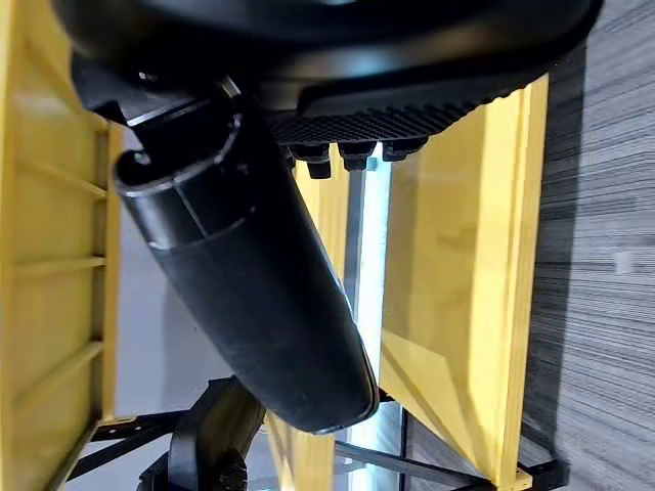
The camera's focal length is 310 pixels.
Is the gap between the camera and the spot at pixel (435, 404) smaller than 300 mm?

No

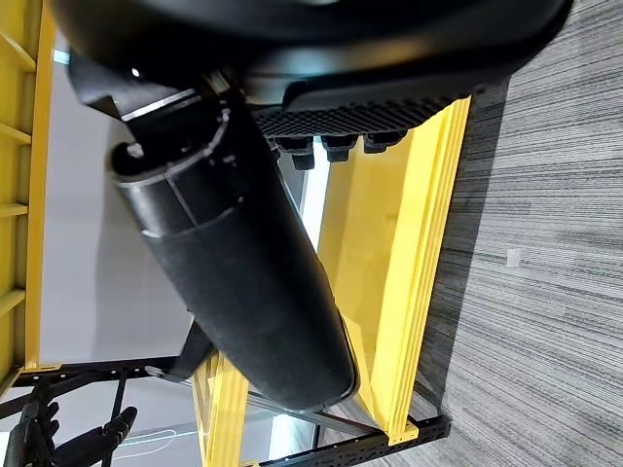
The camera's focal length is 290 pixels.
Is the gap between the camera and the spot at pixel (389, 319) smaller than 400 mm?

No

